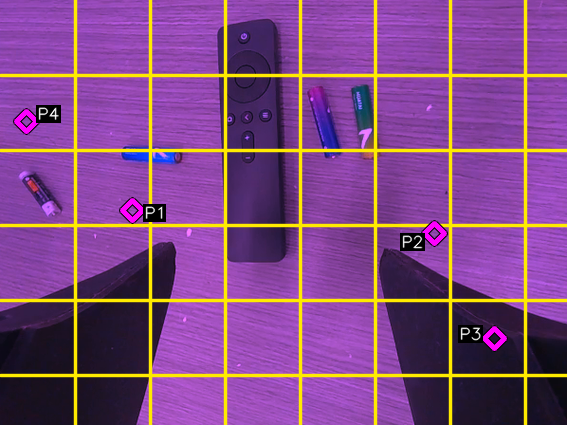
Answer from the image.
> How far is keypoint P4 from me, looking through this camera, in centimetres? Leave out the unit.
29.3
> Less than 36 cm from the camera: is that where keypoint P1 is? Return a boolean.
True
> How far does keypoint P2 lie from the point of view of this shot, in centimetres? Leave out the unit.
21.5
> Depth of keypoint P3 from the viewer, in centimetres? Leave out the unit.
6.9
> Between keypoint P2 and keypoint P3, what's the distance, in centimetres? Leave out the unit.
15.4
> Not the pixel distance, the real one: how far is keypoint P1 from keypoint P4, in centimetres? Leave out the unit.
12.1
